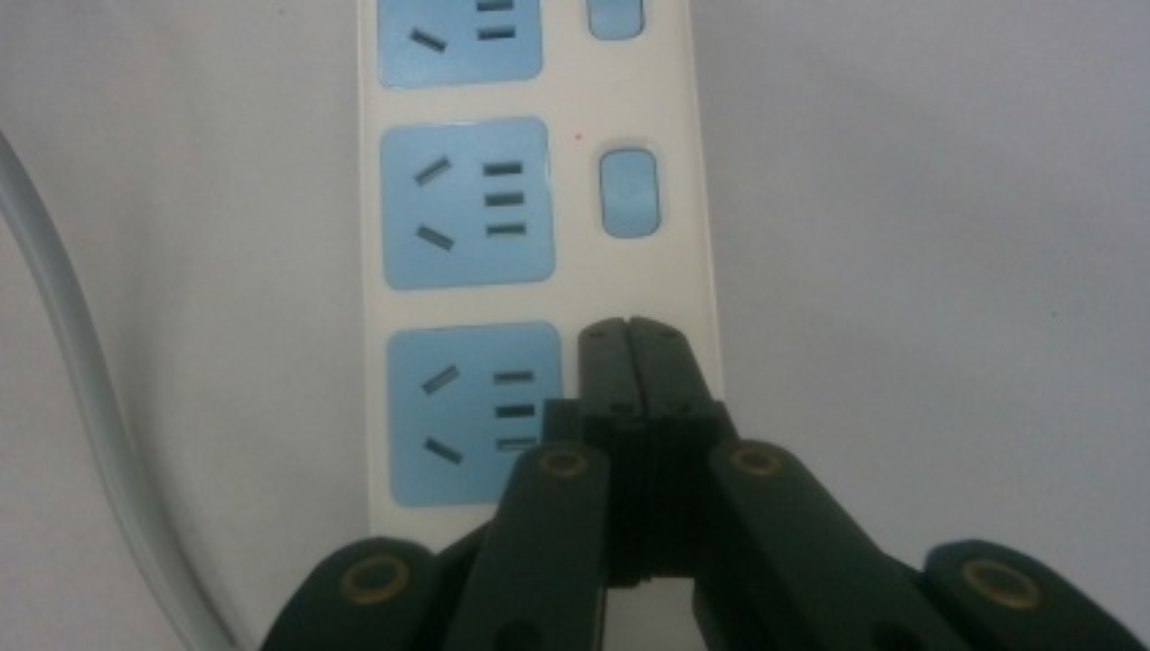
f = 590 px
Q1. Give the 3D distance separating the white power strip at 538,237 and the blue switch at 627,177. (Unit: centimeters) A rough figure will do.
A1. 2 centimeters

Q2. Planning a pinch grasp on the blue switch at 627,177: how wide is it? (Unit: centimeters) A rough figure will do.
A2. 1 centimeter

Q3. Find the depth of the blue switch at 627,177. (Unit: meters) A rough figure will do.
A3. 0.12 meters

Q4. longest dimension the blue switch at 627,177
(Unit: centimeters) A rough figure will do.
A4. 2 centimeters

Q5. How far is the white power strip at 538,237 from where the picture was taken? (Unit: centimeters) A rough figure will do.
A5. 12 centimeters

